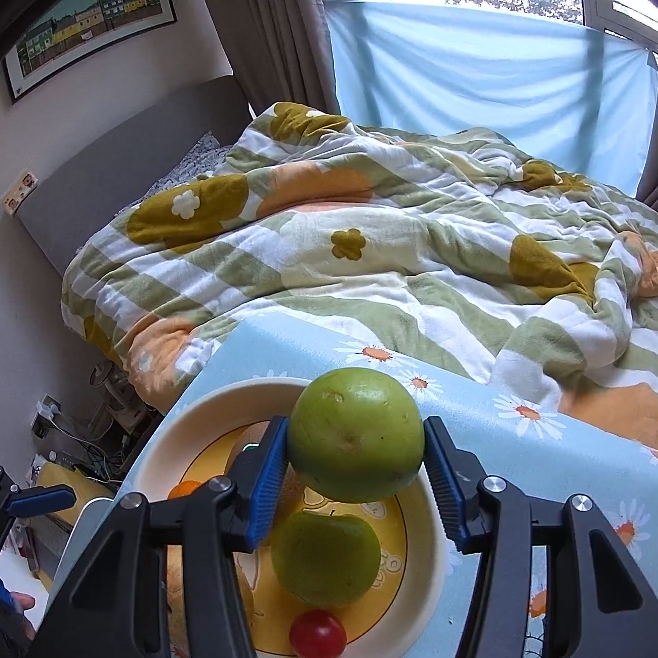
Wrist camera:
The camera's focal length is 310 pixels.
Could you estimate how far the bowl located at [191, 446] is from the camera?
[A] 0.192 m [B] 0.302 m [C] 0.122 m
A
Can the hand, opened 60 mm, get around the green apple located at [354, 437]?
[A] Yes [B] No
A
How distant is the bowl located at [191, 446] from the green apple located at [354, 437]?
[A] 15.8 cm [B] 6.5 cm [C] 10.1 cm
A
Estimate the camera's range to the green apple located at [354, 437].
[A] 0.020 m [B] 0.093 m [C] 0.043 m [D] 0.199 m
B
